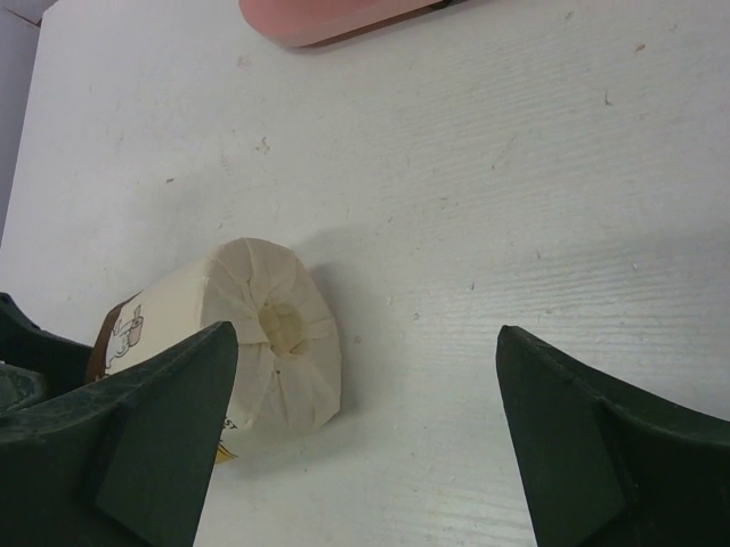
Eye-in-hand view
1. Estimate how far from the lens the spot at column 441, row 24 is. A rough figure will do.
From the viewpoint of this photo, the spot at column 441, row 24 is 32 cm away.
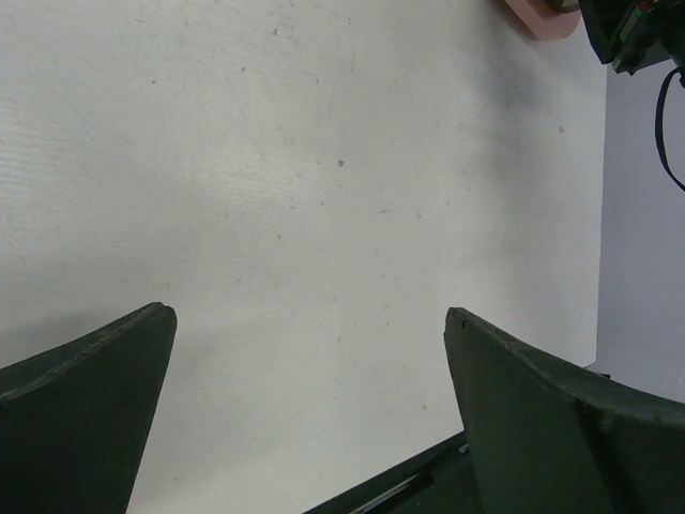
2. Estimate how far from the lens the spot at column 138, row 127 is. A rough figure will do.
From the viewpoint of this photo, the spot at column 138, row 127 is 21 cm away.
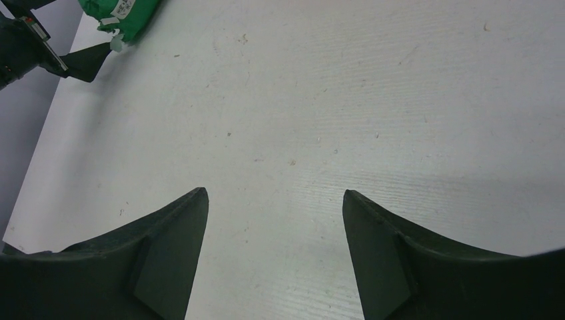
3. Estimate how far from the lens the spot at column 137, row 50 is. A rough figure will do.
From the viewpoint of this photo, the spot at column 137, row 50 is 50 cm away.
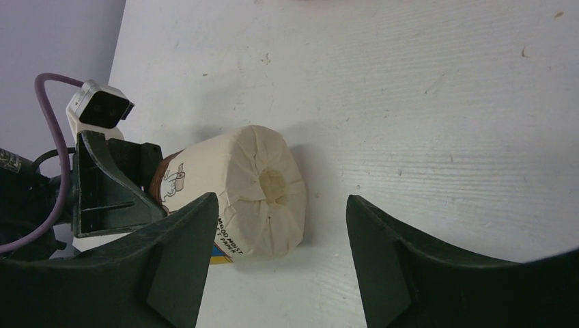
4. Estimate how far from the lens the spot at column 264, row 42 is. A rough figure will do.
From the viewpoint of this photo, the spot at column 264, row 42 is 37 cm away.
